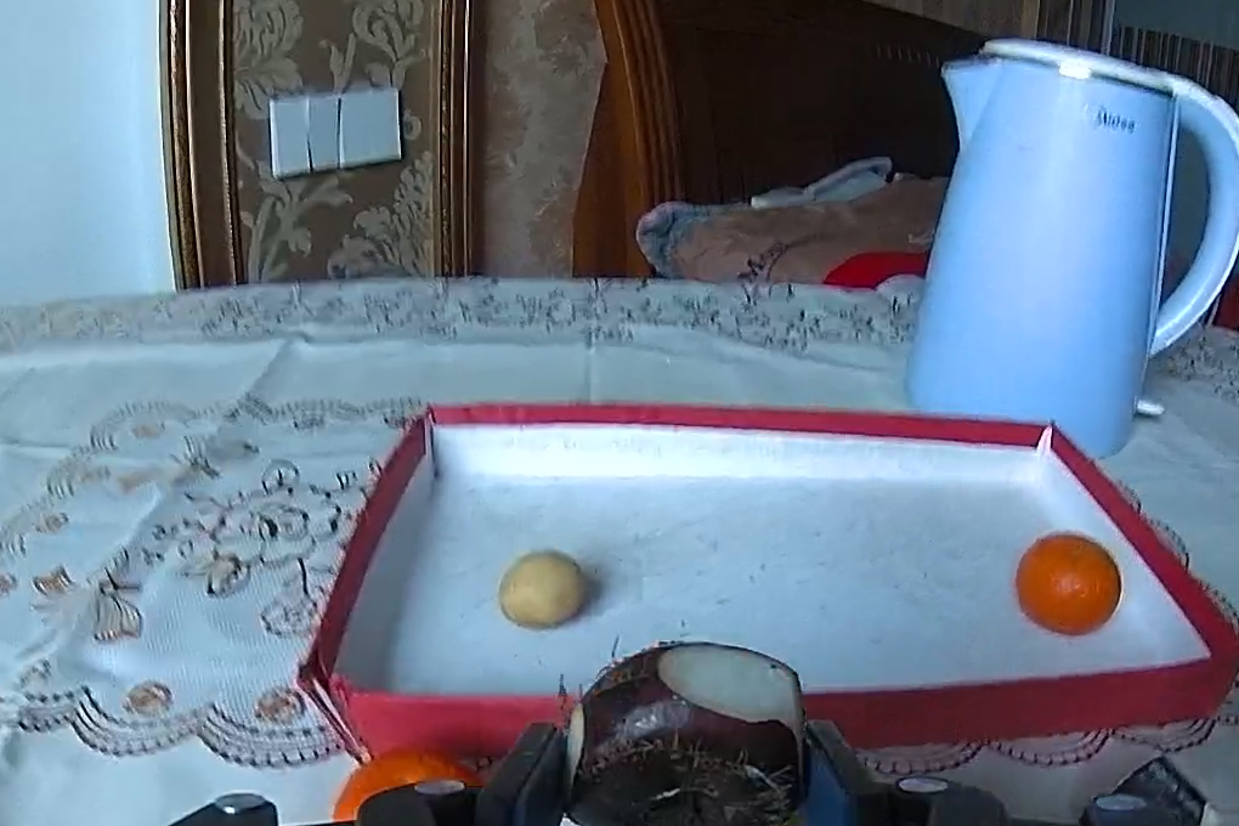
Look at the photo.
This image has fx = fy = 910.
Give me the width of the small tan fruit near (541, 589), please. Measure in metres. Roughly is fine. That'd be about 0.03 m.
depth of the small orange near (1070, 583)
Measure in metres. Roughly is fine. Close to 0.33 m.
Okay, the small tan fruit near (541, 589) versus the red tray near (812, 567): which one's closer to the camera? That would be the small tan fruit.
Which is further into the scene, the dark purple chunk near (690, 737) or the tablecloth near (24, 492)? The tablecloth, it's more distant.
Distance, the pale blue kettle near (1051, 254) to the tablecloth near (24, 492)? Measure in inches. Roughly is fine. About 22 in apart.
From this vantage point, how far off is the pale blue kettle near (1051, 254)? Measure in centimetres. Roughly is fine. Looks like 46 cm.
